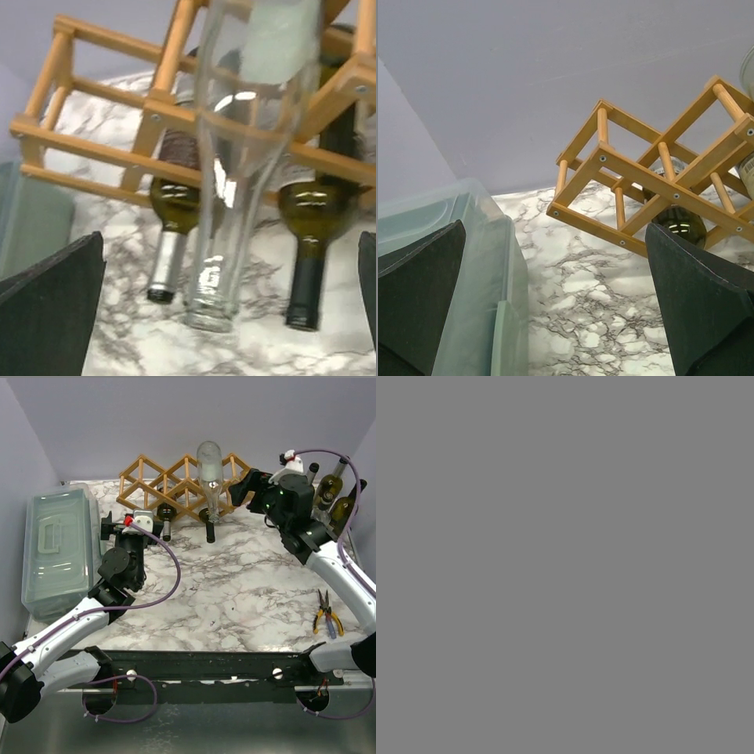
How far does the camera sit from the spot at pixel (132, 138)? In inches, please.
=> Estimated at 28.1 inches.
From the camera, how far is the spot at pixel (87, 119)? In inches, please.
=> Around 31.3 inches.
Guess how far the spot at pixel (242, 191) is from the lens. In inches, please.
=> 10.9 inches, roughly.
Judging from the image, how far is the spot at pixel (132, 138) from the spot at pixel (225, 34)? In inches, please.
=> Straight line: 16.4 inches.
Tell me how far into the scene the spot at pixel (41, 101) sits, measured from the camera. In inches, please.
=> Somewhere near 17.5 inches.
